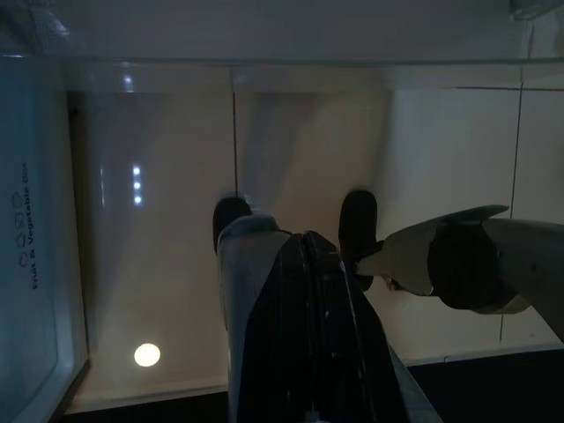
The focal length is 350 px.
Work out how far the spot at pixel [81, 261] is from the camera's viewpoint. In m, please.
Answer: 0.596
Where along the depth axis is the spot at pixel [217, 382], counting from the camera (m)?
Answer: 0.658
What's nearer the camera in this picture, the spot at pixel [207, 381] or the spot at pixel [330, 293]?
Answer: spot at pixel [330, 293]
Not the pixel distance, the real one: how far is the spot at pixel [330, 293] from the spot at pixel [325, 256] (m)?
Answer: 0.012
